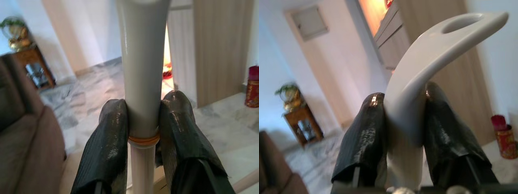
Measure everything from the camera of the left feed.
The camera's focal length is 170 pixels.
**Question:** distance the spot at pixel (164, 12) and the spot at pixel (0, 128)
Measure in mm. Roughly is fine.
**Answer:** Taking depth into account, the spot at pixel (164, 12) and the spot at pixel (0, 128) are 992 millimeters apart.

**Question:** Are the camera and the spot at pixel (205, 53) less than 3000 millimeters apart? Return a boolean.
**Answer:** true

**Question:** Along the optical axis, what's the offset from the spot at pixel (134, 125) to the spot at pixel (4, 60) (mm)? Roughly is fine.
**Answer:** Along the optical axis, the spot at pixel (4, 60) is offset behind the spot at pixel (134, 125) by 770 millimeters.

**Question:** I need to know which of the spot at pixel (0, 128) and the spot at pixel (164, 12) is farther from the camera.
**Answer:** Depth comparison of the spot at pixel (0, 128) and the spot at pixel (164, 12): the farther is the spot at pixel (0, 128).

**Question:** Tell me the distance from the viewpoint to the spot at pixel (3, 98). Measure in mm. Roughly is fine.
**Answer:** The z-distance from the camera to the spot at pixel (3, 98) is 789 millimeters.

